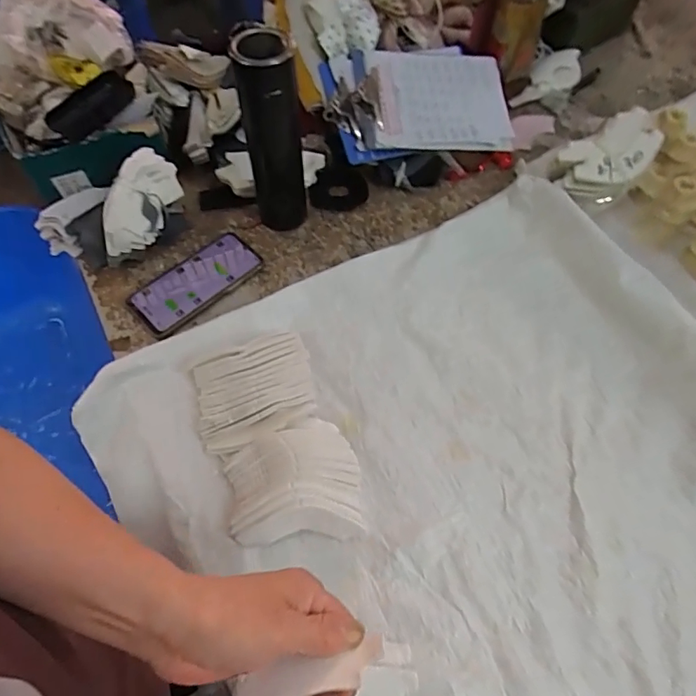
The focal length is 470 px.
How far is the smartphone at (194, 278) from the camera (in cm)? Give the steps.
Opposite edges: (143, 320), (247, 244)
Actual span across the view ≈ 16.1 cm
Apparent span = √((247 - 143)² + (320 - 244)²) = 129 px
Distance from the camera = focal length · actual span / apparent span = 470 · 16.1 / 129 = 58.7 cm
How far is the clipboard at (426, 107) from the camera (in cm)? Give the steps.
Opposite edges: (355, 113), (509, 112)
Actual span across the view ≈ 21.7 cm
Apparent span = √((509 - 355)² + (113 - 112)²) = 154 px
Distance from the camera = focal length · actual span / apparent span = 470 · 21.7 / 154 = 66.2 cm
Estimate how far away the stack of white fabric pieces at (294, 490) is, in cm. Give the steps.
Opposite edges: (226, 477), (361, 477)
Actual span across the view ≈ 13.2 cm
Apparent span = 361 - 226 = 135 px
Distance from the camera = focal length · actual span / apparent span = 470 · 13.2 / 135 = 46.0 cm
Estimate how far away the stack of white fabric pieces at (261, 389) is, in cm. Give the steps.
Opposite edges: (199, 415), (311, 371)
Actual span across the view ≈ 12.6 cm
Apparent span = √((311 - 199)² + (415 - 371)²) = 120 px
Distance from the camera = focal length · actual span / apparent span = 470 · 12.6 / 120 = 49.4 cm
